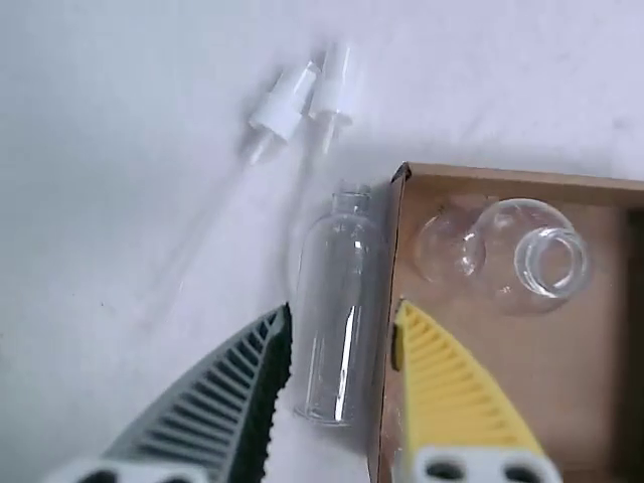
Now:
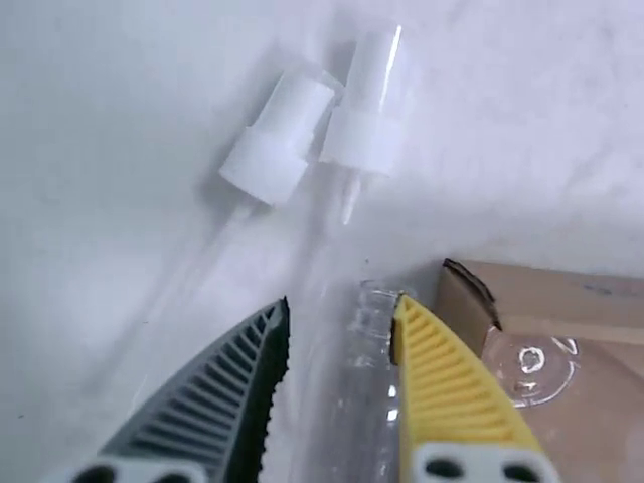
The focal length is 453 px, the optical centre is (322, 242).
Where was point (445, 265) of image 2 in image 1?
[392, 181]
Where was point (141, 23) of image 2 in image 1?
[202, 43]
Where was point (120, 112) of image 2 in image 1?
[188, 93]
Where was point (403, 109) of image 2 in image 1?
[358, 84]
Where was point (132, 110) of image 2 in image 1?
[195, 92]
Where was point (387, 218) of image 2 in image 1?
[354, 153]
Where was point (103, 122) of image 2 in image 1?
[178, 100]
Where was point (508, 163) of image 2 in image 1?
[427, 116]
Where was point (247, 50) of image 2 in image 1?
[264, 56]
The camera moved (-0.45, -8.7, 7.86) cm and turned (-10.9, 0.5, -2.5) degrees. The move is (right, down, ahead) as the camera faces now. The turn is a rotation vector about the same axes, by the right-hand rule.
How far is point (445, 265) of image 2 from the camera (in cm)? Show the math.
Match in image 1: (392, 181)
Lens distortion: small
Corrected for the turn = (392, 181) rotated by (10.9, -0.5, 2.5) degrees = (396, 93)
Disparity in y = 93 - 265 = -172 px
Pixels from centre = 93 - 242 = -149 px
Depth = (focal length * move down - pixels from centre * move ahead) / disparity = (453 * (-8.7) - (-149) * 7.86) / (-172) = (-3941.1 - (-1171.14)) / (-172) = -2769.96 / (-172) = 16.1 cm
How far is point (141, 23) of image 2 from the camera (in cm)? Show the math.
Match in image 1: (202, 43)
Lens distortion: small
Corrected for the turn = (202, 43) rotated by (10.9, -0.5, 2.5) degrees = (196, -77)
Disparity in y = -77 - 23 = -100 px
Pixels from centre = -77 - 242 = -319 px
Depth = (focal length * move down - pixels from centre * move ahead) / disparity = (453 * (-8.7) - (-319) * 7.86) / (-100) = (-3941.1 - (-2507.34)) / (-100) = -1433.76 / (-100) = 14.3 cm
